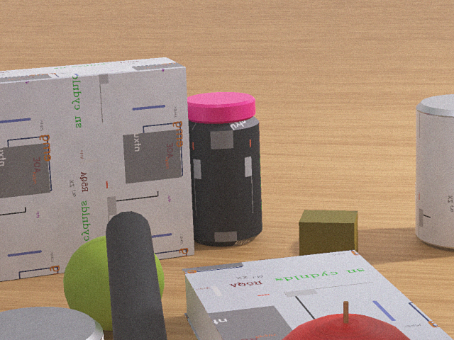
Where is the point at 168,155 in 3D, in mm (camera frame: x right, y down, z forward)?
(-44, -11, 851)

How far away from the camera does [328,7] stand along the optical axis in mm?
2556

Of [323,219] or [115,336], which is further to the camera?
[323,219]

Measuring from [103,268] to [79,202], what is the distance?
14.3 cm

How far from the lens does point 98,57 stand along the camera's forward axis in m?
1.93

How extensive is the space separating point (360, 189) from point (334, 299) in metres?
0.37

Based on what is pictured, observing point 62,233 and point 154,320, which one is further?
point 62,233

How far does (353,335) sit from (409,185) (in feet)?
1.80

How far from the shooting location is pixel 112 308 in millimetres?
483

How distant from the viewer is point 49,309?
676mm

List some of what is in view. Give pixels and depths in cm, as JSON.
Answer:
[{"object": "jar", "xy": [225, 168], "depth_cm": 87.2}]

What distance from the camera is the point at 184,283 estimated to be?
815mm

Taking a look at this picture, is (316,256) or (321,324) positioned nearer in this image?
(321,324)

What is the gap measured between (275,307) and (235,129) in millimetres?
226

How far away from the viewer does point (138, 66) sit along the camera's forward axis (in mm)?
846

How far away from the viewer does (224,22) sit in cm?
235.4

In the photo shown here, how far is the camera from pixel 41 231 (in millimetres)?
833

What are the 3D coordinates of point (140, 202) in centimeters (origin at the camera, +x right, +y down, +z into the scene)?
(-6.5, 2.4, 85.2)
